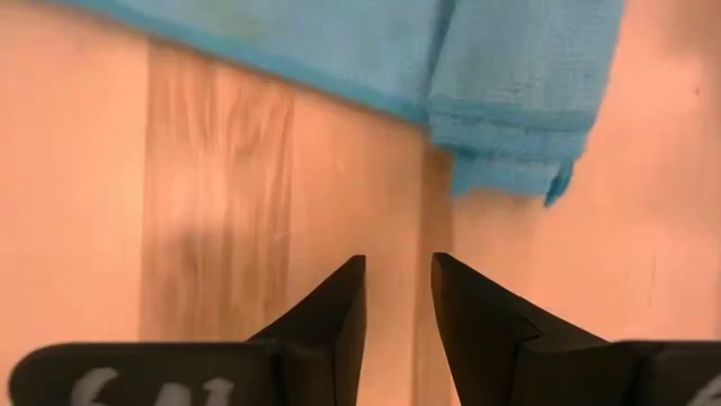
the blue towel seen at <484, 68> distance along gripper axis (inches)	1
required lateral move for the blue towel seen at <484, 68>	right
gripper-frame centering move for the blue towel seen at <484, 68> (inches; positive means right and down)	1, -2
